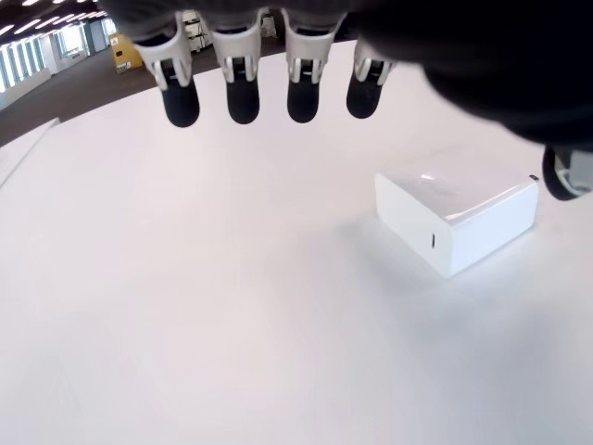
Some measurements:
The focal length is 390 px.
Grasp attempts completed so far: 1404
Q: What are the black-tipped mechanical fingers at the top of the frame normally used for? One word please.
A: Grasping
Q: Need to know the nearer one: pixel (x=359, y=215) or the charger seen at (x=456, y=222).
A: The charger seen at (x=456, y=222)
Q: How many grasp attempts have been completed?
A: 1404 grasp attempts have been completed so far.
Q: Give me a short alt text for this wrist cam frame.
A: Robot hand above a glossy white block
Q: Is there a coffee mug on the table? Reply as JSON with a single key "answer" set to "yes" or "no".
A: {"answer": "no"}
